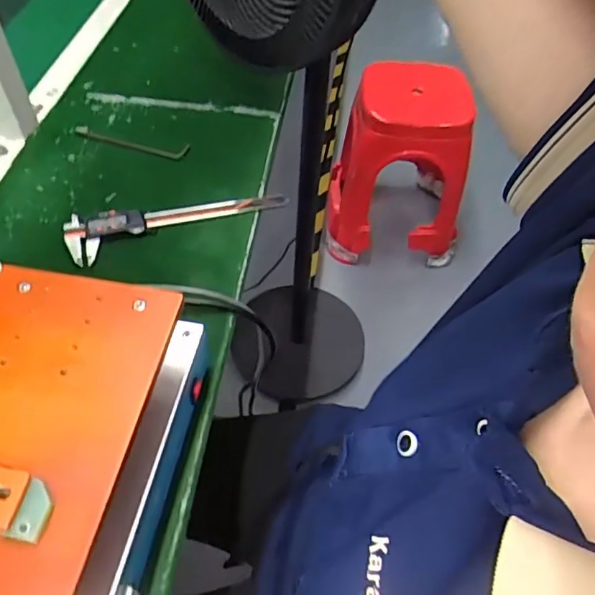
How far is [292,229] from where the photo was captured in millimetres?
1087

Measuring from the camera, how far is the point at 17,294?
372 mm

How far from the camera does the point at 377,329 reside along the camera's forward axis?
1323 mm

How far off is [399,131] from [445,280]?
1.432ft

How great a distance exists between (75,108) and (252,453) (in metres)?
0.49

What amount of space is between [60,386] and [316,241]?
1.36 metres

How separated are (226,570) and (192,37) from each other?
0.70m

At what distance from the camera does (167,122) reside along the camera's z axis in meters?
0.69

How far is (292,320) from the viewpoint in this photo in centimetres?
133.7

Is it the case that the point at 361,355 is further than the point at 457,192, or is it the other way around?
the point at 457,192

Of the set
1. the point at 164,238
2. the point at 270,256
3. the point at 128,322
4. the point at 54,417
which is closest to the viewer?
the point at 54,417

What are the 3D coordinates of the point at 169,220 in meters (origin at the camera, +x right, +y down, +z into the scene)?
(-0.137, -0.083, 0.572)

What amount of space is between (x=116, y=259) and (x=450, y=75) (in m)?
1.01

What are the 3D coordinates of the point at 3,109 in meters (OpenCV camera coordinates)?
(-0.339, -0.217, 0.615)

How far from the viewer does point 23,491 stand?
0.28 metres

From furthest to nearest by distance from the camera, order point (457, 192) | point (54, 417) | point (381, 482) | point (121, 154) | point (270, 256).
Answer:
point (457, 192) → point (270, 256) → point (121, 154) → point (54, 417) → point (381, 482)

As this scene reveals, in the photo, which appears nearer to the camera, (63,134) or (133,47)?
(63,134)

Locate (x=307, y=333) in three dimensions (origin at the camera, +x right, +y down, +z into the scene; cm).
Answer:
(2.4, 8.9, 132.6)

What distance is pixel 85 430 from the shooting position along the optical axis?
0.32m

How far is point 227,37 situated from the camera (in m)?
0.67

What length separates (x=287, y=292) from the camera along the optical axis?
1.36m

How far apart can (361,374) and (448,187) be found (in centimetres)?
55.6

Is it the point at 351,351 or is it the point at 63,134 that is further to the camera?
the point at 351,351
